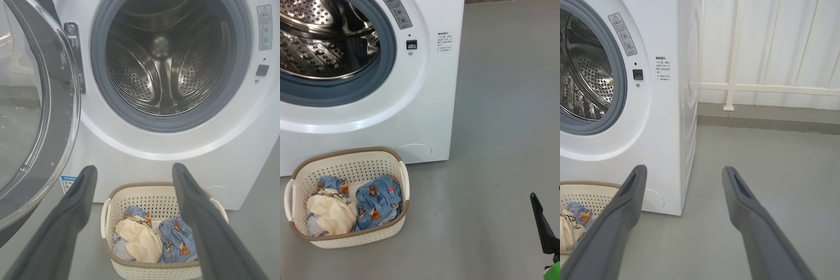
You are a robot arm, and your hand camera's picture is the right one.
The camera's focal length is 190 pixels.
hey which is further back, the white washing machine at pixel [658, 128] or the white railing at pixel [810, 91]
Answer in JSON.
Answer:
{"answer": "white railing"}
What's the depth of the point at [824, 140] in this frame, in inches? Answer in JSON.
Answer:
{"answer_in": 44.2}
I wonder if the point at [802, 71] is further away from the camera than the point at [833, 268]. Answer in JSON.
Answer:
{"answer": true}
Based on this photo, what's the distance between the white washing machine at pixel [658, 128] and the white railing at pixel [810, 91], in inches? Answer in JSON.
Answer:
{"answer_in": 42.0}
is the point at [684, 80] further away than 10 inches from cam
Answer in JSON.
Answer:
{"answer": true}
